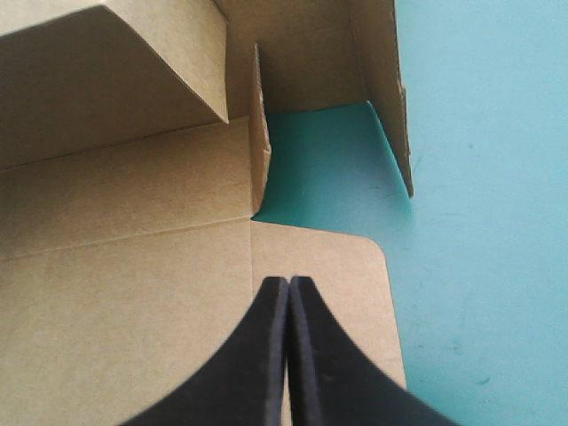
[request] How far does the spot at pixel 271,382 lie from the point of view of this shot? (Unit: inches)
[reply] About 2.8 in.
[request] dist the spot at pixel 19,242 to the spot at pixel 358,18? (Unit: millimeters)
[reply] Approximately 339 mm.
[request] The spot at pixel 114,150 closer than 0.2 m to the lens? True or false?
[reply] false
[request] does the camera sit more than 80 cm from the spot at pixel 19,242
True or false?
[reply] false
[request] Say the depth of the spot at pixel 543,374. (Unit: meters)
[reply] I'd estimate 0.254 m.
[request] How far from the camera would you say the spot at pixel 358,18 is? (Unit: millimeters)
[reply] It's roughly 279 mm from the lens.
